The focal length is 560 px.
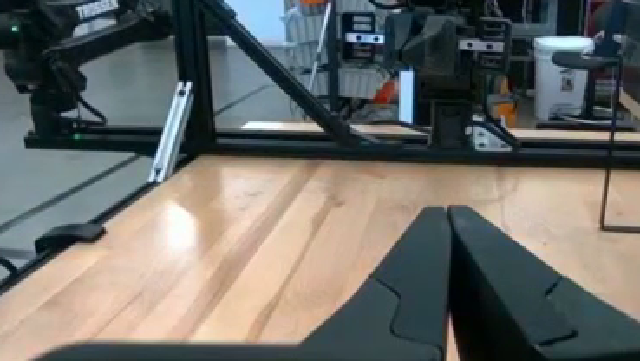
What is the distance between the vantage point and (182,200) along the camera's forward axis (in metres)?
0.669

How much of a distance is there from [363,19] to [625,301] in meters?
0.375

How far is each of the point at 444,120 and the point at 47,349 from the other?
50.3 centimetres

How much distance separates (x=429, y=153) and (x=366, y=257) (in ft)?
0.872

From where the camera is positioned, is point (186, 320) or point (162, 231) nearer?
point (186, 320)

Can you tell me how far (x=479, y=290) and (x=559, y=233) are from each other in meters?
0.504

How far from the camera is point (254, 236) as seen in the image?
0.566m

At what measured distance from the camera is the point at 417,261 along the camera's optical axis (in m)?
0.079

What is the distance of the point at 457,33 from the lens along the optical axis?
21.81 inches

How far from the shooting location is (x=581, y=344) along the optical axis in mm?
55

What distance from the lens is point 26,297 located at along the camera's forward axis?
19.25 inches

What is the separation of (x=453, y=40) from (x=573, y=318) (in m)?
0.527

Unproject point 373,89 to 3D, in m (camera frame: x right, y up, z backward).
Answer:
(0.275, 0.460, -2.797)

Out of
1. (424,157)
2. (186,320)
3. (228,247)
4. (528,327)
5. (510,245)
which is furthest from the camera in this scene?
(424,157)

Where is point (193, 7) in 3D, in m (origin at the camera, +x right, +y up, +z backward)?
(-0.163, 0.225, -0.738)

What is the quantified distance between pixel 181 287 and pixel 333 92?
2.281 m

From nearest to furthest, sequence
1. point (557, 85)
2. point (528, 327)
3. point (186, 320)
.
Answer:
point (528, 327) < point (186, 320) < point (557, 85)

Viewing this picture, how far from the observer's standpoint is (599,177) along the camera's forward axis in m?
0.661

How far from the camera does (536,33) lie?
3499 mm

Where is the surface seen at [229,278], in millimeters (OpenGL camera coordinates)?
(-74, -81, -495)

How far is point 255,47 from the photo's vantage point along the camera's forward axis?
73.6cm

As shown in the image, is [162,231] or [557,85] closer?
[162,231]

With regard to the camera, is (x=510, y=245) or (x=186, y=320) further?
(x=186, y=320)
